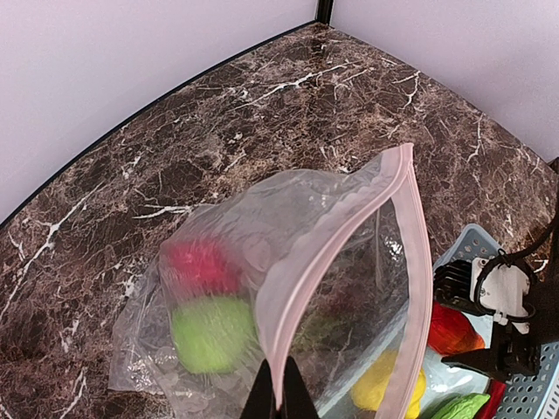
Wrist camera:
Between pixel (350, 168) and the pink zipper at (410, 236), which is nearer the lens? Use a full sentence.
Of the pink zipper at (410, 236) and pixel (350, 168), nearest the camera position is the pink zipper at (410, 236).

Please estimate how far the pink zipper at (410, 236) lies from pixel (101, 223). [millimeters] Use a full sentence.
As the crow flies, the pink zipper at (410, 236) to pixel (101, 223) is 370 millimeters.

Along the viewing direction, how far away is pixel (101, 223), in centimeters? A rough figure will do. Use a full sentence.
The z-distance from the camera to pixel (101, 223) is 36 centimeters.

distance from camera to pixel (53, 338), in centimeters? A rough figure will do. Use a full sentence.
The estimated depth of pixel (53, 338) from the camera is 28 centimeters.

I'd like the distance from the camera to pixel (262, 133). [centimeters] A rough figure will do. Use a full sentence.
Looking through the camera, pixel (262, 133) is about 45 centimeters away.

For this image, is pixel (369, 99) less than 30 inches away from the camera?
Yes.

